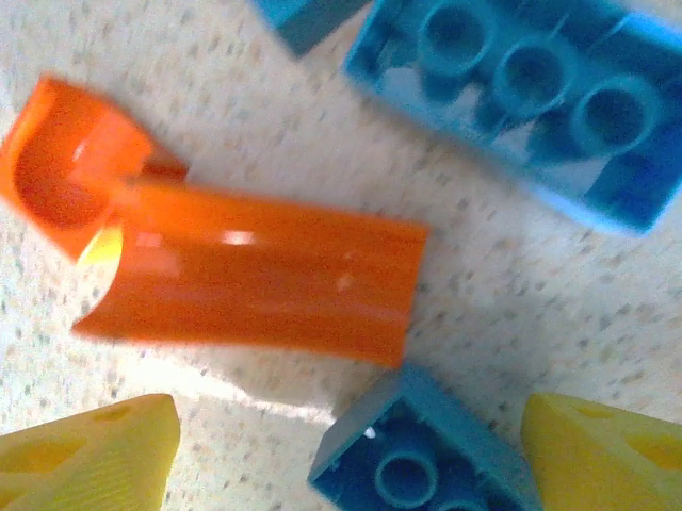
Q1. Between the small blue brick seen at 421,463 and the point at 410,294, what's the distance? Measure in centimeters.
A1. Approx. 3.7 centimeters

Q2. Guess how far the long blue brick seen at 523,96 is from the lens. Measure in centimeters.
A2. Approx. 7.7 centimeters

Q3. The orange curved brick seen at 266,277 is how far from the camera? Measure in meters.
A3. Approx. 0.089 meters

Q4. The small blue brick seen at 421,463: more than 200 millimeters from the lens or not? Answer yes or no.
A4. No

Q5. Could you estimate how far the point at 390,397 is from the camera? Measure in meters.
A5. Approx. 0.088 meters

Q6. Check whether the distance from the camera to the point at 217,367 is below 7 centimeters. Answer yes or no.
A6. No

